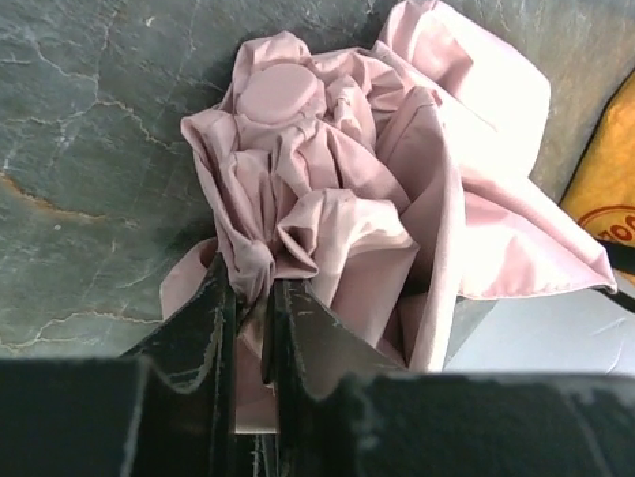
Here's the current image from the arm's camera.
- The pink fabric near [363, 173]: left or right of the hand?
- Right, judging by the image.
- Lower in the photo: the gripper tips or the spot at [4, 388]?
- In the photo, the spot at [4, 388] appears lower than the gripper tips.
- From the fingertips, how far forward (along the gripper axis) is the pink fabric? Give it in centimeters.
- Approx. 1.5 centimetres.
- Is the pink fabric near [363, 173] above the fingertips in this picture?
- Yes.
